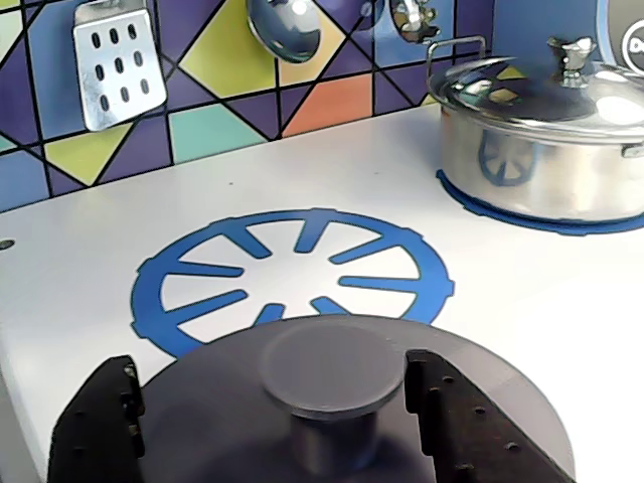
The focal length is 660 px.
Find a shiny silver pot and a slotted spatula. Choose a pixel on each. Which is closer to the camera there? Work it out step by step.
Shiny silver pot: pixel (544, 140), depth ≈ 21.5 cm
Slotted spatula: pixel (113, 61), depth ≈ 24.6 cm
Compare the depths: 21.5 < 24.6
Answer: shiny silver pot
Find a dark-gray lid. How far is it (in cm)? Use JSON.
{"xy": [513, 405], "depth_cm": 14.6}
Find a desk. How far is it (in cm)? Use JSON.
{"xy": [564, 332], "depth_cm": 17.3}
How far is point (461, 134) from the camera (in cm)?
24.2
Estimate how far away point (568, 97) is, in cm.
23.1
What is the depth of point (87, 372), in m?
0.162
